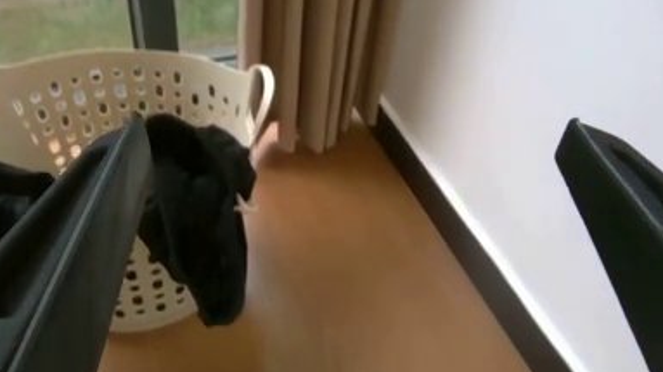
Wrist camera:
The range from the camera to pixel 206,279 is 76.7 cm.
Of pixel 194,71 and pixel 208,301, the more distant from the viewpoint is pixel 194,71.
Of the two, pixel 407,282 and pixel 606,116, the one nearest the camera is pixel 606,116.
